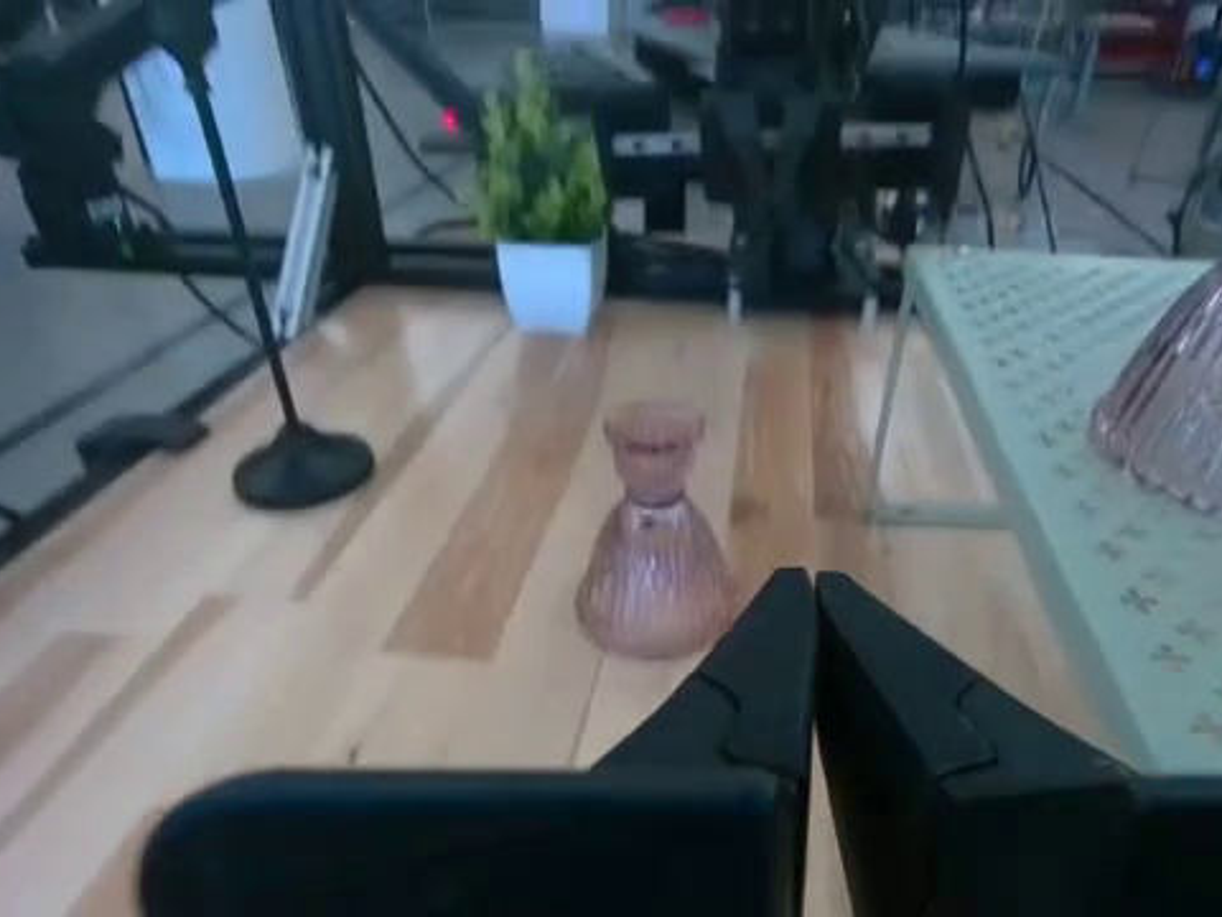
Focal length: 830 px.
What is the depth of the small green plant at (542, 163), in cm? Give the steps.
True size ≈ 10.5 cm
Endpoints: (542, 75), (542, 240)
Size in pixels = 240 − 75 = 165 px
Depth = focal length × true size / size in pixels = 830 × 10.5 / 165 = 52.8 cm
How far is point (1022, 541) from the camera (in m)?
0.19
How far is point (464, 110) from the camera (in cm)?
59.8
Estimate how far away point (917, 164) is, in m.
0.47
